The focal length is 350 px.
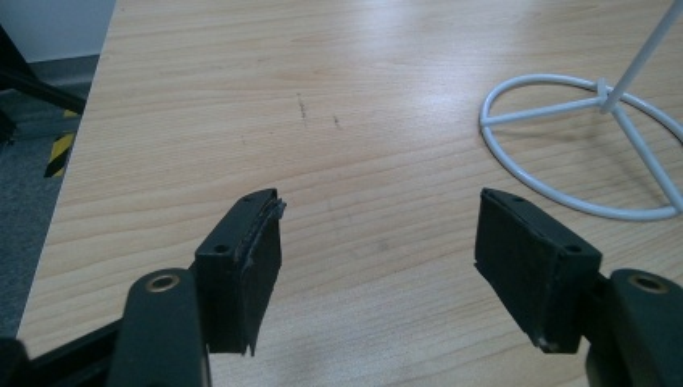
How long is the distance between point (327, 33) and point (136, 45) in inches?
6.70

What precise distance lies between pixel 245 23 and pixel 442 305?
12.15 inches

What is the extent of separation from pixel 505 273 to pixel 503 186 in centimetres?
13.2

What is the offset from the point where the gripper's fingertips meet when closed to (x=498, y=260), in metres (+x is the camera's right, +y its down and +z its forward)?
(0.031, 0.015, -0.021)

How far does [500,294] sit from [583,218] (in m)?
0.137

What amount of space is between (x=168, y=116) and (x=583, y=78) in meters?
0.322

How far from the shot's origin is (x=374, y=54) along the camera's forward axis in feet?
0.984

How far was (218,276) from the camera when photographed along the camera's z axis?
0.226 ft

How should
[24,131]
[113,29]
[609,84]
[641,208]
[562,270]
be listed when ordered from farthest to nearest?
1. [24,131]
2. [113,29]
3. [609,84]
4. [641,208]
5. [562,270]

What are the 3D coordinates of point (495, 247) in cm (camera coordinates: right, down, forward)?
(4.1, 1.4, 9.2)

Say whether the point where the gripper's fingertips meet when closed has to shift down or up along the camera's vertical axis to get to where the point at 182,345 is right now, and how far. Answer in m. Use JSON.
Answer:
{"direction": "down", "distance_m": 0.021}

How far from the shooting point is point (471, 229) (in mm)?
186

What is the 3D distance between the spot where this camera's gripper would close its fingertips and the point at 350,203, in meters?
0.085

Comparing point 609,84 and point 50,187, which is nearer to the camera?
point 609,84

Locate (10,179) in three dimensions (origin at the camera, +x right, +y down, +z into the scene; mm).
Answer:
(-1009, -43, 1058)

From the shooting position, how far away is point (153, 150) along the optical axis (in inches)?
8.76

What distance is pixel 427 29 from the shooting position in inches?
12.95

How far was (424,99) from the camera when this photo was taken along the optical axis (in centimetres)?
25.9

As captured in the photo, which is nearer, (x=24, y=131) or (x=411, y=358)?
(x=411, y=358)

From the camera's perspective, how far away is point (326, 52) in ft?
0.986

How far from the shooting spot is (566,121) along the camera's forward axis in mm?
245

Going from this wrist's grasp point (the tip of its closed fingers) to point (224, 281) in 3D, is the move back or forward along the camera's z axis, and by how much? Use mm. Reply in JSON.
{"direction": "back", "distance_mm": 43}

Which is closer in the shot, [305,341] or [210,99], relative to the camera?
[305,341]

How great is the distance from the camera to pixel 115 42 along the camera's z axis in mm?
309

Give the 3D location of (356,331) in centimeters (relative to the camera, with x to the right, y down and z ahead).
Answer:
(0.7, 6.0, 15.2)

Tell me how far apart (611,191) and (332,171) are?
0.541 ft

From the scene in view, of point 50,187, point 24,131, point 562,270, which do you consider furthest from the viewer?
point 24,131
